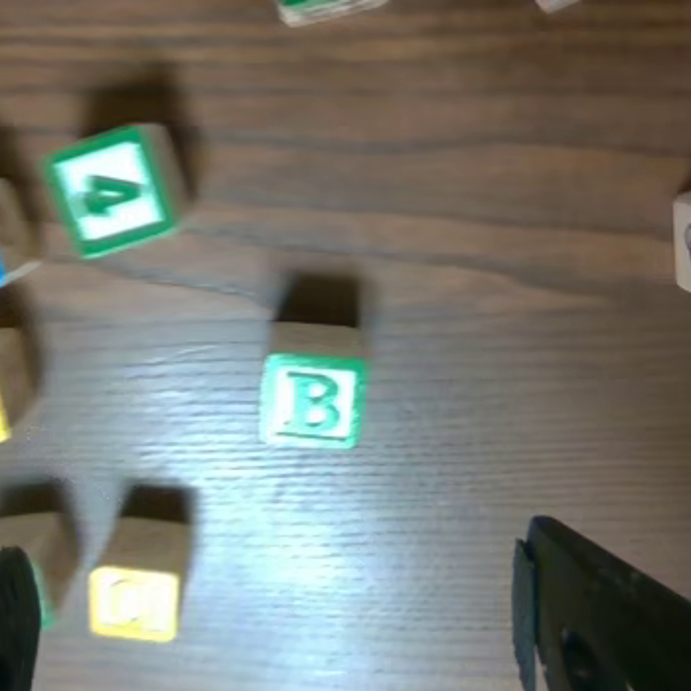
Left of the end effector or right of it, where's the yellow block at (x=135, y=591)?
It's left for the yellow block at (x=135, y=591).
From the tips of the fingers, how far forward along the approach axis is the yellow block at (x=135, y=591)?
Looks like 96 millimetres.
